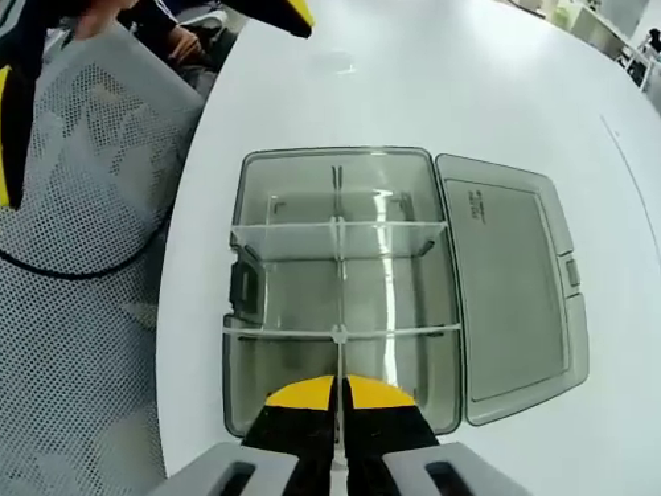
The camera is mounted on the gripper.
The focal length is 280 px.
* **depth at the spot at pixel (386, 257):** 18.3 centimetres
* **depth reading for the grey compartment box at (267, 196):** 19.8 centimetres
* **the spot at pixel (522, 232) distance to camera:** 16.7 centimetres
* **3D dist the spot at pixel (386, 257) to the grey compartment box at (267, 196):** 9.5 centimetres
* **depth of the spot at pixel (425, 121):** 23.0 centimetres
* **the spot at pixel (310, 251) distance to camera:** 17.3 centimetres
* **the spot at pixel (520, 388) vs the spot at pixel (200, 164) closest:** The spot at pixel (520, 388)
